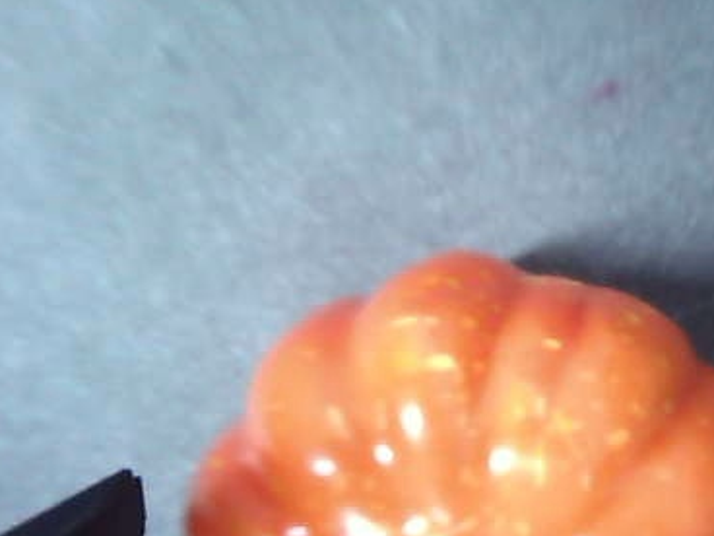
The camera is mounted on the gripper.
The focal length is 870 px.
- How much space is there between your fingertips and the orange pumpkin, in mm?
- Around 27 millimetres, I'd say.
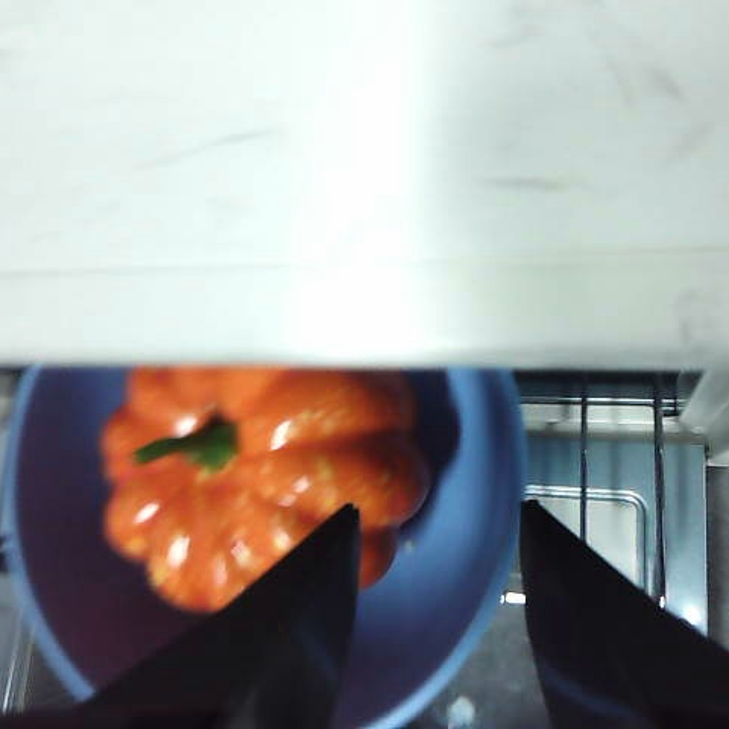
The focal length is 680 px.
- How much space is there between your fingertips and the blue bowl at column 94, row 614, in mm?
- Around 112 millimetres, I'd say.
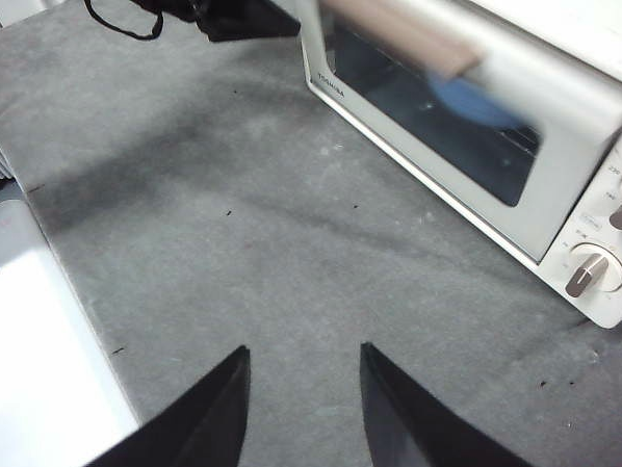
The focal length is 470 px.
- How much space is there between your fingertips and the beige handle, in mm?
- Around 278 millimetres, I'd say.
